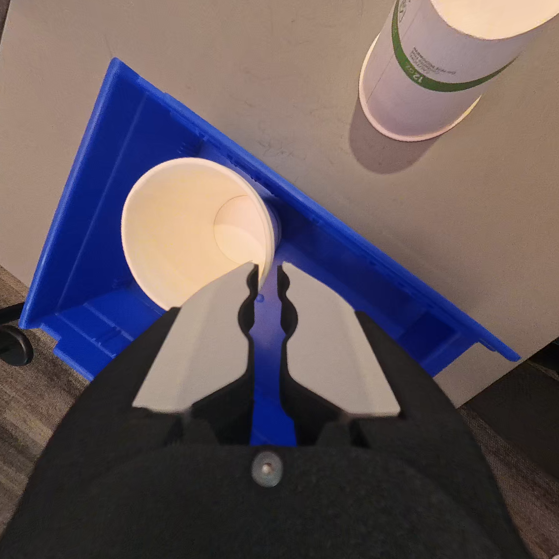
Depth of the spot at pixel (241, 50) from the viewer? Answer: 22.6 cm.
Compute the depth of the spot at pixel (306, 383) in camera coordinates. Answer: 6.9 cm.
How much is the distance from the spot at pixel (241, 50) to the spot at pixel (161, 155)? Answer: 11.1 cm.
